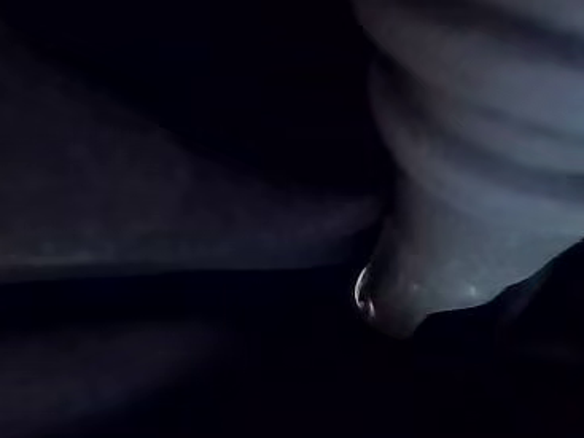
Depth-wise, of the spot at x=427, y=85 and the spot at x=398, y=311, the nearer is the spot at x=427, y=85.
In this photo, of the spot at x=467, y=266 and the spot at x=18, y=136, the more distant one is the spot at x=18, y=136.
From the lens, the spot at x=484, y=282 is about 2.6 inches away.
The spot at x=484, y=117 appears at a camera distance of 2.0 inches.
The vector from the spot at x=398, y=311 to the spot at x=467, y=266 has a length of 0.7 inches.
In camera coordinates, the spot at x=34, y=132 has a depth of 3.4 inches.
